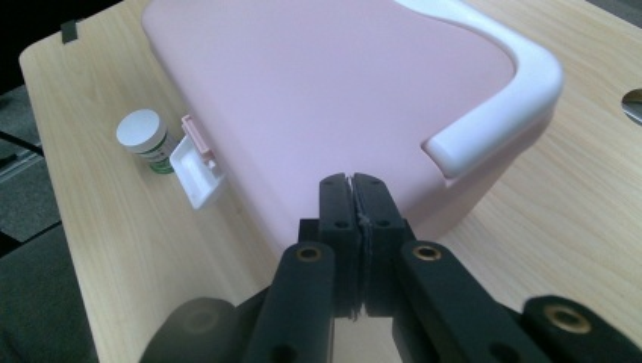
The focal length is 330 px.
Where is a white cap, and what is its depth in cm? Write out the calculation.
Location: (141, 132)
Edge pixels: (126, 146), (157, 115)
Size in the image = sqrt((157 - 126)**2 + (146 - 115)**2) = 44 px
Actual size ~ 3.8 cm
Distance = focal length * actual size / size in the image = 330 * 3.8 / 44 = 28.5 cm
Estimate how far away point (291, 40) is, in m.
0.171
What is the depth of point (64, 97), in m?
0.403
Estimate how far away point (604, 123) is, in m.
0.297
